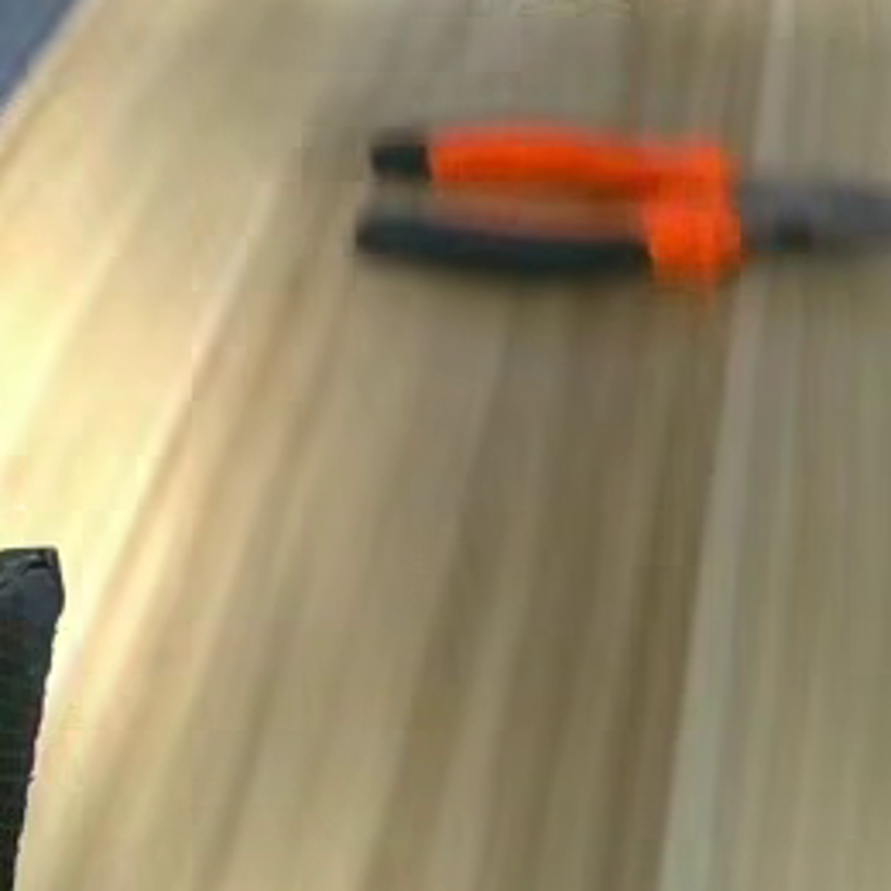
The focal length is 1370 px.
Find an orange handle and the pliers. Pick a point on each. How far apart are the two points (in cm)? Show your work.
Orange handle: pixel (484, 155), depth ~ 38.3 cm
Pliers: pixel (536, 200), depth ~ 38.4 cm
Gap in the image plane ~ 1.9 cm
Depth gap = 38.4 - 38.3 = 0.1 cm
Distance = sqrt(gap in the image plane**2 + depth gap**2) = sqrt(1.9**2 + 0.1**2) = 1.9 cm
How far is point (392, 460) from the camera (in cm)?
35.5
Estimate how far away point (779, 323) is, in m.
0.377
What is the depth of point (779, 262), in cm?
39.0
